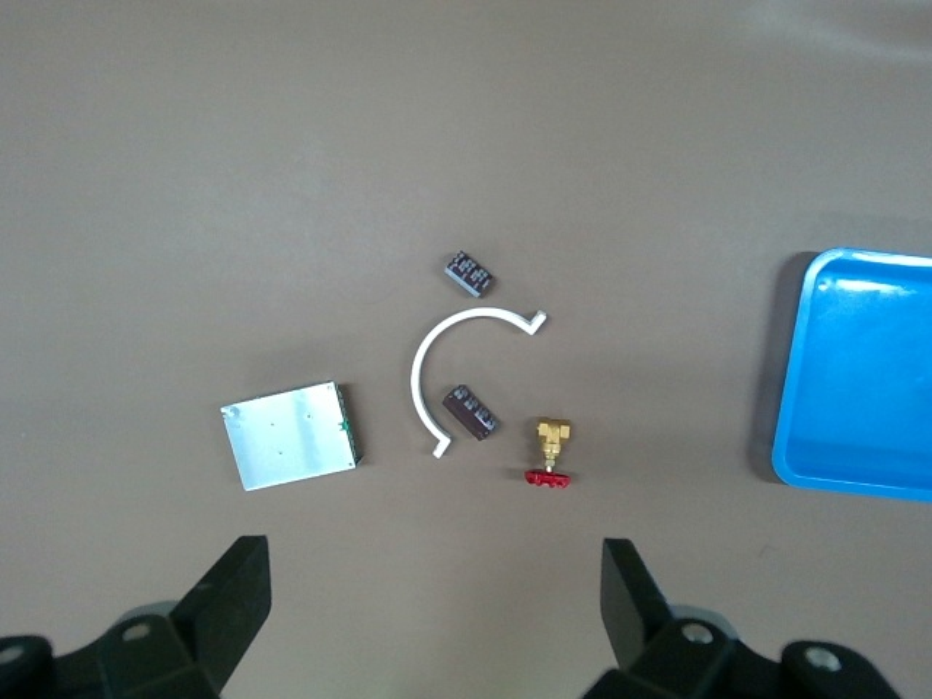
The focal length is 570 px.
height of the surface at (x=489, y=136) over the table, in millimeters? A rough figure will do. ~0 millimeters
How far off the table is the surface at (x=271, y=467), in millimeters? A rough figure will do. ~38 millimeters
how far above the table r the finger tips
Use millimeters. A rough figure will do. ~482 millimeters
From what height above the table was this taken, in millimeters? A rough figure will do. ~638 millimeters
